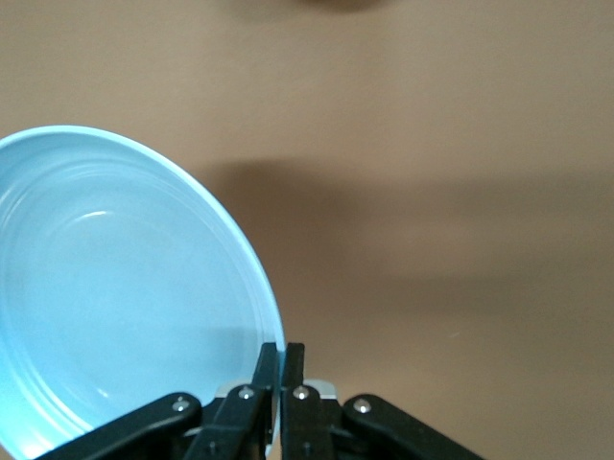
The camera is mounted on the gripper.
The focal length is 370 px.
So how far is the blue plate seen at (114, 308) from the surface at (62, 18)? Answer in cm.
24.7 cm

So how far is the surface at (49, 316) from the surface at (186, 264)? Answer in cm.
8.7 cm

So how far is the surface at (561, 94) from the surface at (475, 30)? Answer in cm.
7.5 cm

